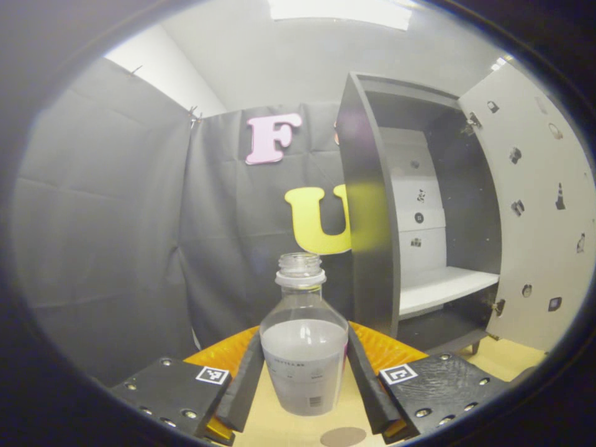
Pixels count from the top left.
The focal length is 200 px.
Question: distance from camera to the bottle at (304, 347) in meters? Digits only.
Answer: 0.092

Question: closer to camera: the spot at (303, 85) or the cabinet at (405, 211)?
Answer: cabinet at (405, 211)

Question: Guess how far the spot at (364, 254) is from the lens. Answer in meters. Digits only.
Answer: 0.513

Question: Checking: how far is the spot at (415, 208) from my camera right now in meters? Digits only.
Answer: 0.625

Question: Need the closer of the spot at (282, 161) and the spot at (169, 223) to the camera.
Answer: spot at (169, 223)

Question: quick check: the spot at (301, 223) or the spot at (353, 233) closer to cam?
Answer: spot at (353, 233)

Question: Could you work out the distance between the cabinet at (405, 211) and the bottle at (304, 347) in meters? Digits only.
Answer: 0.664

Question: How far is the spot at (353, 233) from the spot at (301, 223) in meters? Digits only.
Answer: 0.244

